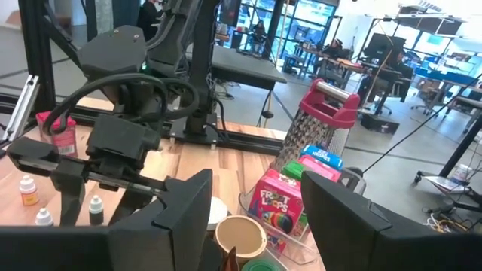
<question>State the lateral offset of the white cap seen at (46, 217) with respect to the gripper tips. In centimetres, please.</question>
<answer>26.1 centimetres left</answer>
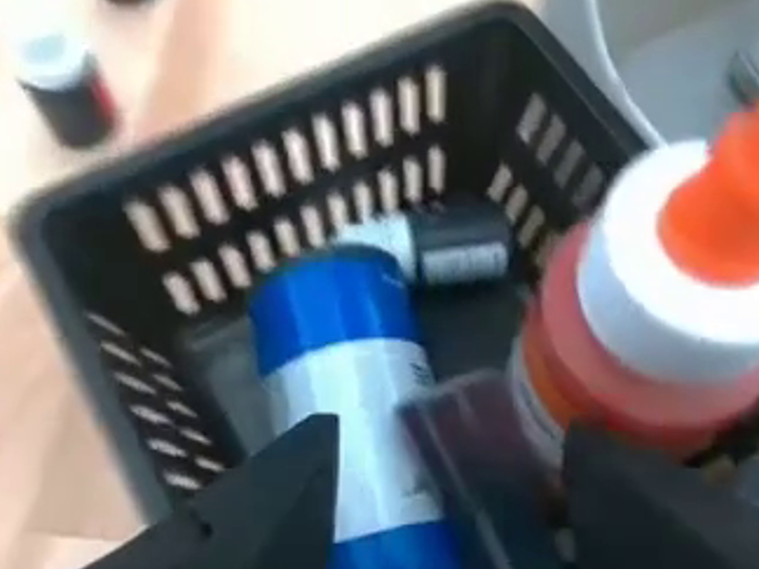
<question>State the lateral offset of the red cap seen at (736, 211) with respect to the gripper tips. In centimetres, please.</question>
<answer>2.5 centimetres right</answer>
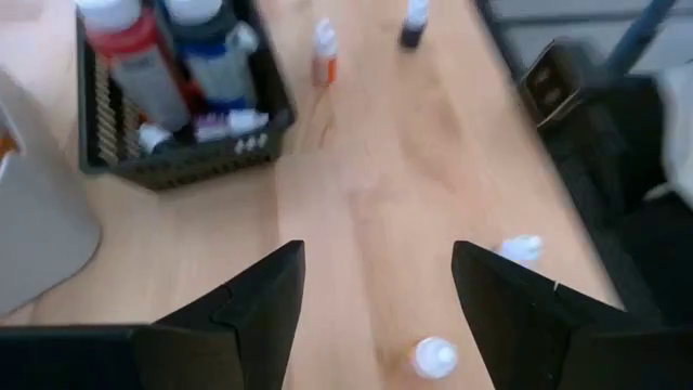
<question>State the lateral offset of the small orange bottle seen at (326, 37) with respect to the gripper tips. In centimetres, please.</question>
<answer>2.7 centimetres left</answer>
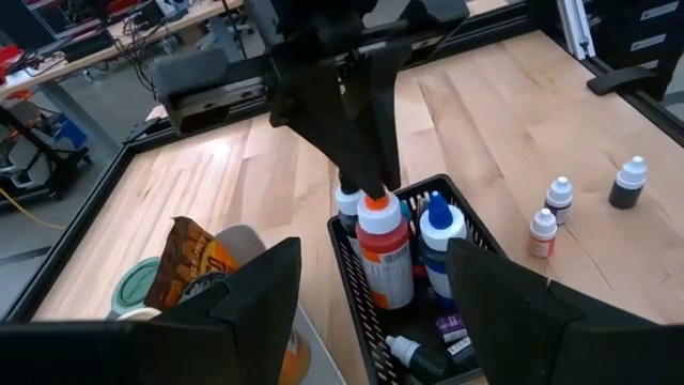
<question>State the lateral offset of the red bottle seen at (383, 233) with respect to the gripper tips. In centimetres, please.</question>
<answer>1.3 centimetres right</answer>
